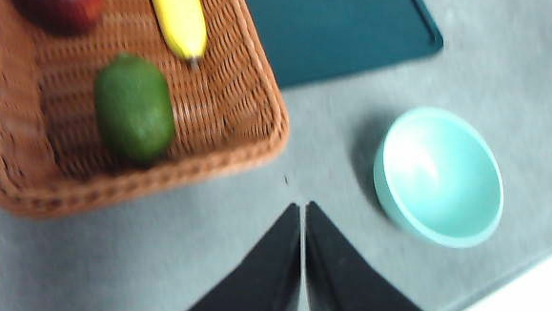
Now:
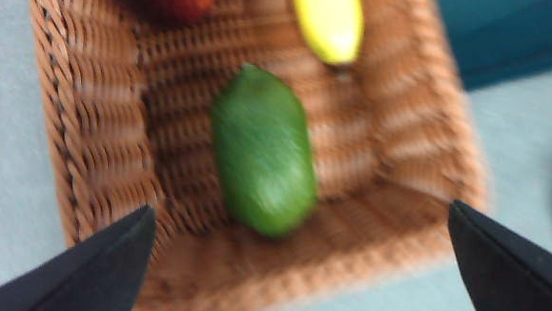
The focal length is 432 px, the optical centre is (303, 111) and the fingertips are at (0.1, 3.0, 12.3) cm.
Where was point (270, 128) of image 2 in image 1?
[139, 84]
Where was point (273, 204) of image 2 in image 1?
[141, 132]
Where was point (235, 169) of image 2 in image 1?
[112, 109]
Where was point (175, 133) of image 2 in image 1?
[65, 110]
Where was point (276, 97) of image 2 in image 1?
[144, 67]
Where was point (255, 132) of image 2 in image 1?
[127, 87]
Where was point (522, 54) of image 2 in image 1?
[326, 65]
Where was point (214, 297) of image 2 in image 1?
[94, 188]
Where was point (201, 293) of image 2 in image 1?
[84, 185]
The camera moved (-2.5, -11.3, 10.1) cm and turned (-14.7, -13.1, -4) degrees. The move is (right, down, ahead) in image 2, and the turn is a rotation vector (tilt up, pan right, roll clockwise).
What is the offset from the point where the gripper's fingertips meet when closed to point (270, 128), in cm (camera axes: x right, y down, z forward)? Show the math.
Same point in image 1: (139, 84)
Lens distortion: small
Without the rotation = (139, 84) rotated by (14.7, 13.1, 4) degrees = (246, -35)
Shift in y = -35 − 128 = -163 px
Pixels from centre = -35 − 111 = -146 px
Depth = (focal length × move down − pixels from centre × move ahead) / shift = (432 × (-11.3) − (-146) × 10.1) / (-163) = (-4881.6 − (-1474.6)) / (-163) = -3407 / (-163) = 20.9 cm
Right of the camera = (x − centre x) × depth / focal length = (270 − 303) × 20.9 / 432 = -1.6 cm
Down from the camera = (y − centre y) × depth / focal length = (128 − 111) × 20.9 / 432 = 0.8 cm
From the fingertips = (right, down, depth) − fingertips = (-1.6, 0.8, 20.9) − (0.1, 3.0, 12.3) = (-1.7, -2.2, 8.6) cm
Between the fingers? no
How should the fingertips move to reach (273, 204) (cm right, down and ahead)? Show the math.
Same point in image 1: (141, 132)
Lens distortion: small
Without the rotation = (141, 132) rotated by (14.7, 13.1, 4) degrees = (247, 14)
Shift in y = 14 − 204 = -190 px
Pixels from centre = 14 − 111 = -97 px
Depth = (focal length × move down − pixels from centre × move ahead) / shift = (432 × (-11.3) − (-97) × 10.1) / (-190) = (-4881.6 − (-979.7)) / (-190) = -3901.9 / (-190) = 20.5 cm
Right of the camera = (x − centre x) × depth / focal length = (273 − 303) × 20.5 / 432 = -1.4 cm
Down from the camera = (y − centre y) × depth / focal length = (204 − 111) × 20.5 / 432 = 4.4 cm
From the fingertips = (right, down, depth) − fingertips = (-1.4, 4.4, 20.5) − (0.1, 3.0, 12.3) = (-1.5, 1.4, 8.2) cm
Between the fingers? no
